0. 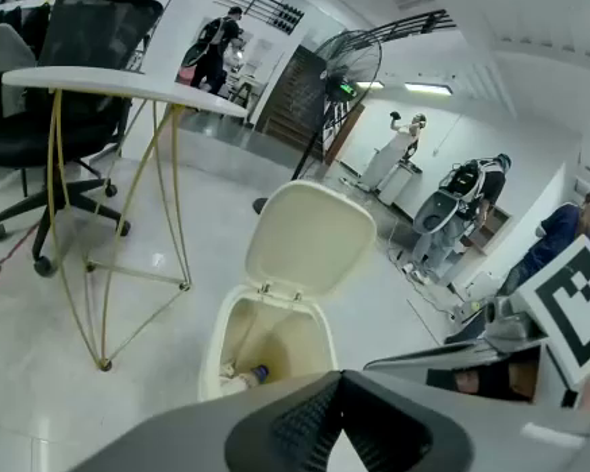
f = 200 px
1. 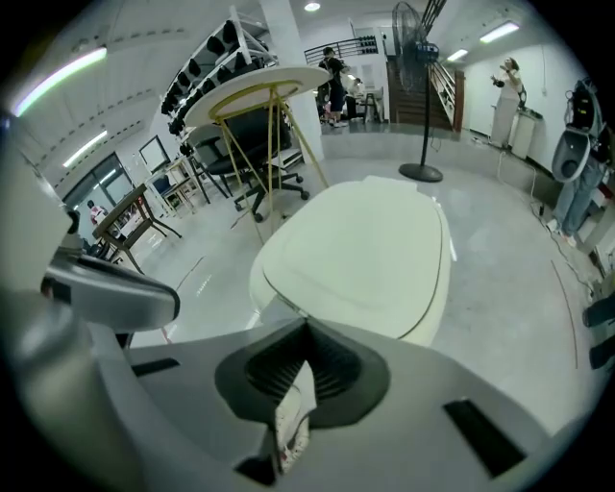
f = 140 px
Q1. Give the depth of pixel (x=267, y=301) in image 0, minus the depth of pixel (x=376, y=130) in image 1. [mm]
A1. -1050mm

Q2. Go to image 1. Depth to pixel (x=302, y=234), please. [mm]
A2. approximately 180mm

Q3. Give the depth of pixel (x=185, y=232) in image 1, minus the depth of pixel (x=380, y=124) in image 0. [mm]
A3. -3298mm

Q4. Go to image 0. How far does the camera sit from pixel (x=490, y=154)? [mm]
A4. approximately 2086mm

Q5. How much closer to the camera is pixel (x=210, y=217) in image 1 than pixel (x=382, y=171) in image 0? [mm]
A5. 2084mm

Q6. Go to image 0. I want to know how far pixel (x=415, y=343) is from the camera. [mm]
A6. approximately 1013mm

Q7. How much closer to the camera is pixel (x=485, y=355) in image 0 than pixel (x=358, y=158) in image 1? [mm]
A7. 1453mm

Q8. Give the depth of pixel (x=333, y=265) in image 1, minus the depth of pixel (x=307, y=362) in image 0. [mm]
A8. -258mm

